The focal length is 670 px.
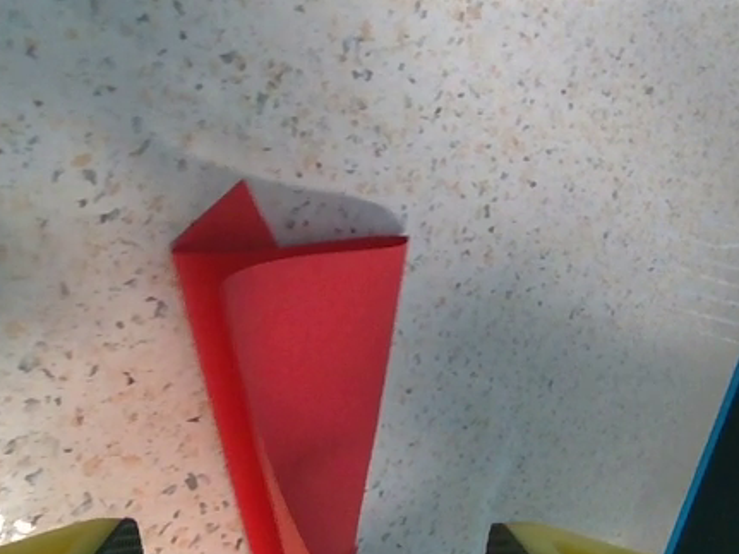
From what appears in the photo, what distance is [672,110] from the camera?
319mm

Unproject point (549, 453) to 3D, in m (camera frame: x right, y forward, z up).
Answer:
(0.084, 0.321, -0.084)

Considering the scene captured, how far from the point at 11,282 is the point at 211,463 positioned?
0.068m

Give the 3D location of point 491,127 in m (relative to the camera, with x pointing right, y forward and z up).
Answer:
(0.036, 0.207, 0.045)

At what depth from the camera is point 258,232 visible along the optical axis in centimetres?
14.7

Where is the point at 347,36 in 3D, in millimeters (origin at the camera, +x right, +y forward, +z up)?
(-5, 152, 54)

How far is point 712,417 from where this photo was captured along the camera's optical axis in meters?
0.592

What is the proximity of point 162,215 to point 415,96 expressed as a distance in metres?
0.079

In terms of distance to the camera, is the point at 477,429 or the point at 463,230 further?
the point at 477,429

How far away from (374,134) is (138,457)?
94mm

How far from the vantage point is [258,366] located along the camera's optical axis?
154 millimetres

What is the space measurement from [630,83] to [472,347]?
0.127 metres

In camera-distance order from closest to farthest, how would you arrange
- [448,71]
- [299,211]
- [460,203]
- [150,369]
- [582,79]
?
[150,369] → [299,211] → [448,71] → [460,203] → [582,79]

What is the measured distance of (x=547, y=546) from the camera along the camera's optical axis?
0.262ft

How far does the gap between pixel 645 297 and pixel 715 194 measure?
94mm

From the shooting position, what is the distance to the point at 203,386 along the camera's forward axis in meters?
0.146

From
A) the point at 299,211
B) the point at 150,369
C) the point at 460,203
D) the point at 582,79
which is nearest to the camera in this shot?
the point at 150,369

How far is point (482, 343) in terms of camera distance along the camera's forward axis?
9.46 inches

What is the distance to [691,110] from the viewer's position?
13.35 inches

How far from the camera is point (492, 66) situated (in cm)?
20.0

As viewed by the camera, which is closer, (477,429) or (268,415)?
(268,415)

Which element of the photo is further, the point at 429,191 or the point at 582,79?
the point at 582,79
